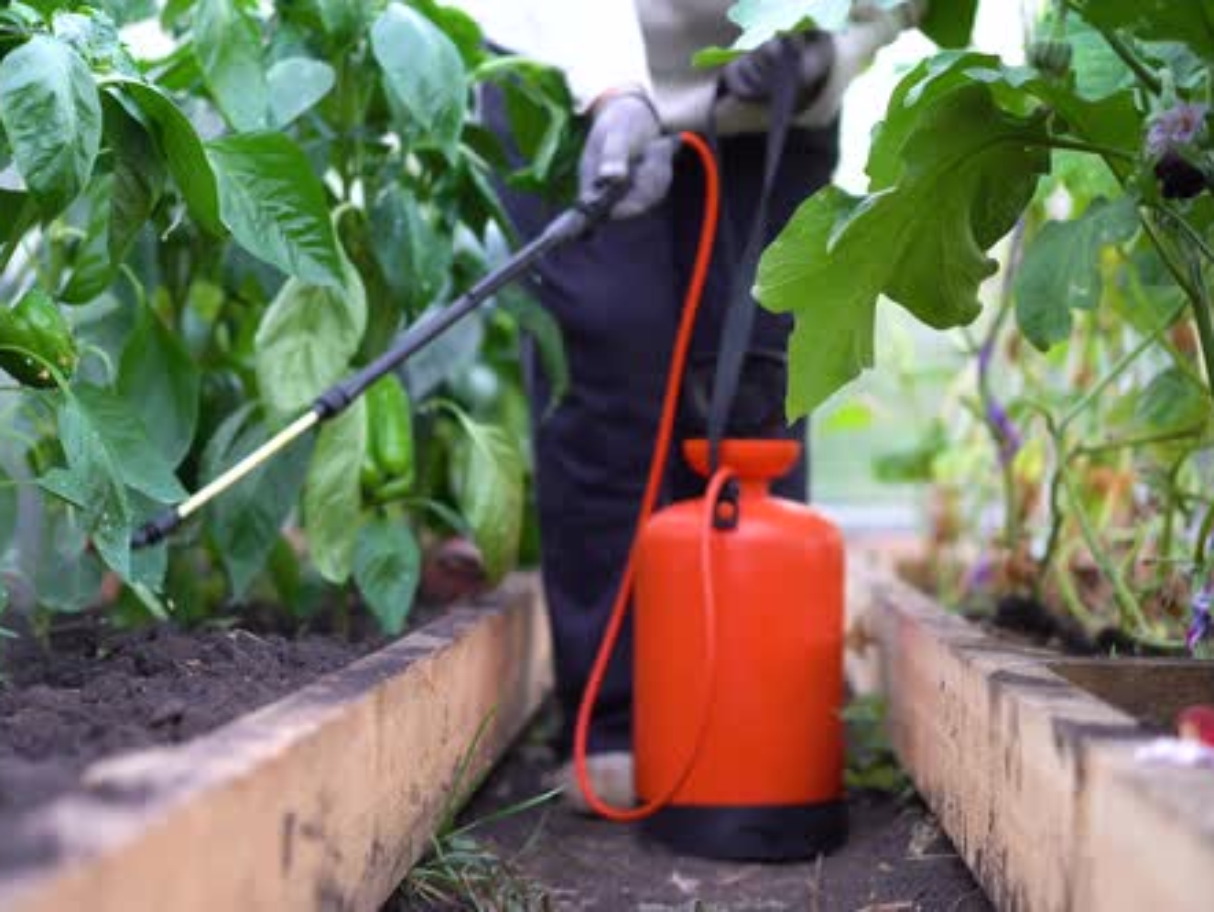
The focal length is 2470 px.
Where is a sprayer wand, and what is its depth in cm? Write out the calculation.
Pixel: (394, 352)
Opposite edges: (130, 545), (624, 182)
Apparent size = sqrt((624 - 130)^2 + (545 - 182)^2) = 613 px
Physical size ≈ 57.0 cm
Distance from the camera = focal length * physical size / apparent size = 2470 * 57.0 / 613 = 229.7 cm
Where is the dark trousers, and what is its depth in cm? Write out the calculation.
Pixel: (630, 383)
Opposite edges: (569, 718), (723, 141)
Apparent size = sqrt((723 - 569)^2 + (718 - 141)^2) = 597 px
Physical size ≈ 64.0 cm
Distance from the camera = focal length * physical size / apparent size = 2470 * 64.0 / 597 = 264.8 cm
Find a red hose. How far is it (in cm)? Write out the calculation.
Pixel: (641, 523)
Opposite edges: (624, 819), (707, 144)
Apparent size = sqrt((707 - 624)^2 + (819 - 144)^2) = 680 px
Physical size ≈ 66.7 cm
Distance from the camera = focal length * physical size / apparent size = 2470 * 66.7 / 680 = 242.3 cm
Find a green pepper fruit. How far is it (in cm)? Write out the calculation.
Pixel: (388, 440)
Opposite edges: (388, 374), (388, 498)
Apparent size = 498 - 374 = 124 px
Physical size ≈ 11.9 cm
Distance from the camera = focal length * physical size / apparent size = 2470 * 11.9 / 124 = 237.0 cm
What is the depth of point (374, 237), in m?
2.364
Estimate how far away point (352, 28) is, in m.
2.290
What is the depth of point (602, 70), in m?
2.424
